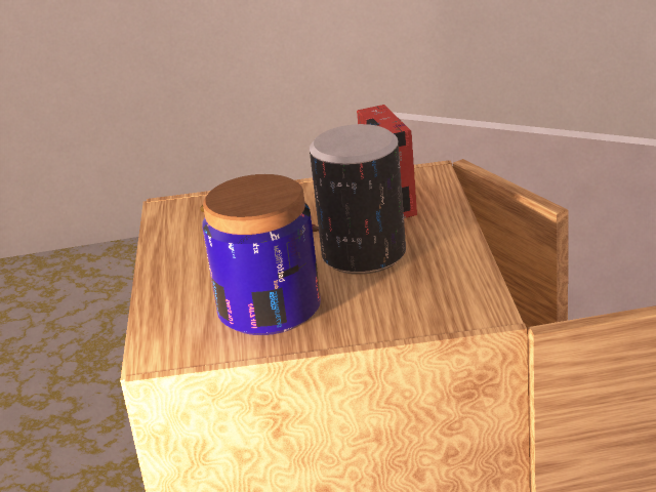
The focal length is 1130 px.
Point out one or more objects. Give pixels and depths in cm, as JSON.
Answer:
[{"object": "can", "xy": [359, 198], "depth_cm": 92.1}, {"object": "jar", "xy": [261, 254], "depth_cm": 85.0}]

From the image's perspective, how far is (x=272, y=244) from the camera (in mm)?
848

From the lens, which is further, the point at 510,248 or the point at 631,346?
the point at 510,248

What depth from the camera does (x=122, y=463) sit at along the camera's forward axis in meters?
2.829

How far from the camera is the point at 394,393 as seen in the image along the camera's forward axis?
87.9 centimetres

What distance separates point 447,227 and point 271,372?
24.7 centimetres

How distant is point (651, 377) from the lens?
2.918 feet

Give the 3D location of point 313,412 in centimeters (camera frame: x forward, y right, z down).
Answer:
(88.1, -1.2, 13.0)

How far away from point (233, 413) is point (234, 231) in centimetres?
14.4

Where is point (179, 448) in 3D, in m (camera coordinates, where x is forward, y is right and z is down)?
(0.886, -0.116, 0.159)

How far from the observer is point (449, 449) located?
2.988ft

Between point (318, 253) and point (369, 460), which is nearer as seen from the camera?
point (369, 460)

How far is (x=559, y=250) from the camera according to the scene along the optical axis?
40.96 inches

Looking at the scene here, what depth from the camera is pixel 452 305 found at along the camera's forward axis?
2.960 ft

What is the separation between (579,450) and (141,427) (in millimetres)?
351

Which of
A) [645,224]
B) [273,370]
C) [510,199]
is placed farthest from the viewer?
[645,224]

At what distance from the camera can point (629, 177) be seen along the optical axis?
1469mm

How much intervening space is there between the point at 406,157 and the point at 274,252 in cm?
21.4
